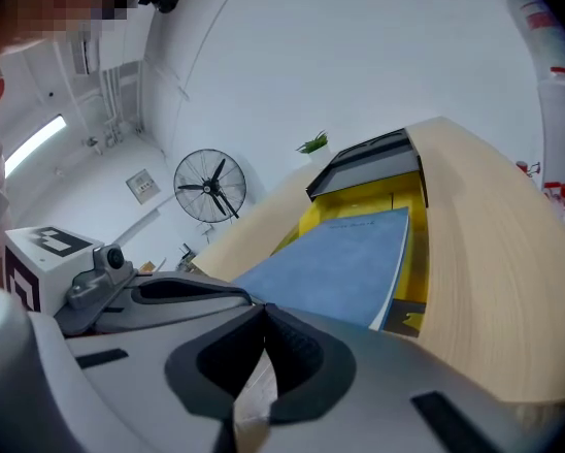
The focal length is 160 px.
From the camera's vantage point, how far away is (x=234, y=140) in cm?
132.3

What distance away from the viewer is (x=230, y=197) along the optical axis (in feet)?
5.109

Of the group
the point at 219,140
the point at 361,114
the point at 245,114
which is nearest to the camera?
the point at 361,114

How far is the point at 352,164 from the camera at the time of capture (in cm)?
34.7

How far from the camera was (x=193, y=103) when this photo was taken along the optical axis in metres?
1.224

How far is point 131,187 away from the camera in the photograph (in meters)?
2.016

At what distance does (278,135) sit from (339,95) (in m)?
0.516

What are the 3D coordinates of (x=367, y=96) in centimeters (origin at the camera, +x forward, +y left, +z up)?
(63.3, -46.2, 67.0)

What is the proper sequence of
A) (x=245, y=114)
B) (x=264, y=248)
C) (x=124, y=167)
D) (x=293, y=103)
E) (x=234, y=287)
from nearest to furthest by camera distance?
(x=234, y=287) → (x=264, y=248) → (x=293, y=103) → (x=245, y=114) → (x=124, y=167)

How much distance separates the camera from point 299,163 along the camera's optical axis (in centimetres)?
115.2

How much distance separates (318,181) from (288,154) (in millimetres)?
937

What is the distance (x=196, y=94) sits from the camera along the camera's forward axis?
1.121m

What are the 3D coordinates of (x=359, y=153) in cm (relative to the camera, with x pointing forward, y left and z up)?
(34.1, -18.7, 17.4)

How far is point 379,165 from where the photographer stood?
26.5 centimetres

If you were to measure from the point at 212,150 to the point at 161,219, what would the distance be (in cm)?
204.4

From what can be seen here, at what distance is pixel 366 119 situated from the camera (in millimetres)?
717

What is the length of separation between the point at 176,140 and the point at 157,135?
79.7 centimetres

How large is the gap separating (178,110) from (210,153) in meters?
0.918

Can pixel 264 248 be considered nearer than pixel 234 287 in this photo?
No

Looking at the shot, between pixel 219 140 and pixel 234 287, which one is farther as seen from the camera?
pixel 219 140

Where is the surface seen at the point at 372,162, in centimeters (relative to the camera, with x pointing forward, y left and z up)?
(29.6, -19.2, 13.3)

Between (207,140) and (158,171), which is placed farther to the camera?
(158,171)

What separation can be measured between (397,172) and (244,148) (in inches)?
54.74
